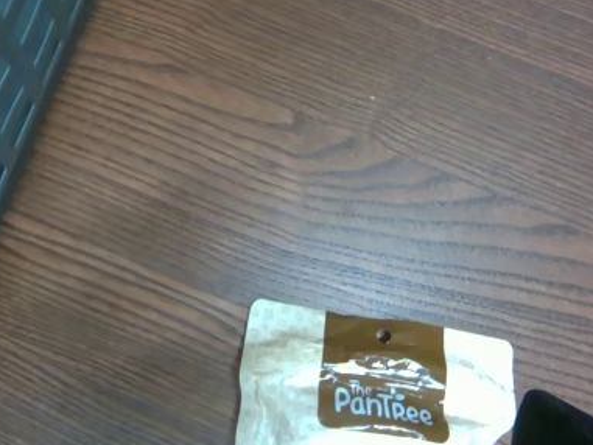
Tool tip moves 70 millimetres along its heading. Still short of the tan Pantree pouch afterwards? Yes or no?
Yes
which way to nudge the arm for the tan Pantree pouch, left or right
right
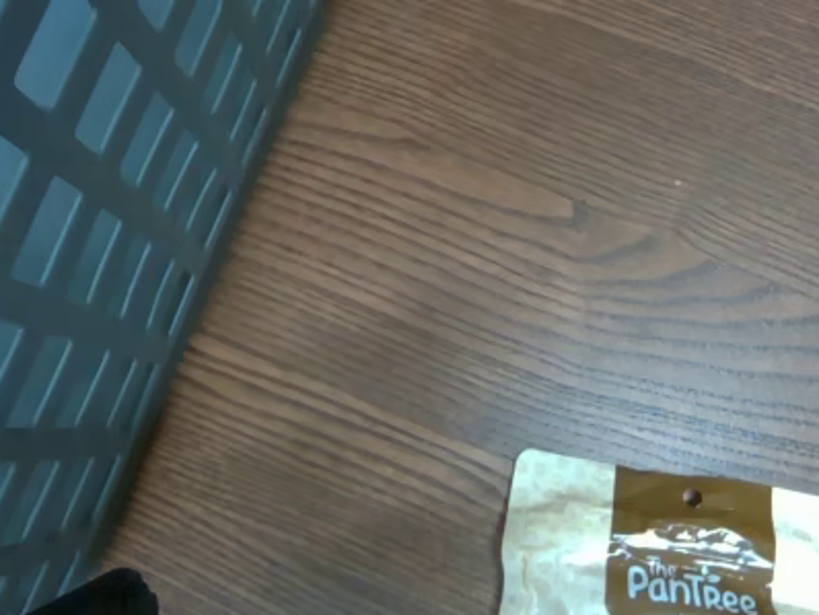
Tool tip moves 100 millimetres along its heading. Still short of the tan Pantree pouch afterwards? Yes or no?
Yes
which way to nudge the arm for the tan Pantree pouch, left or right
right
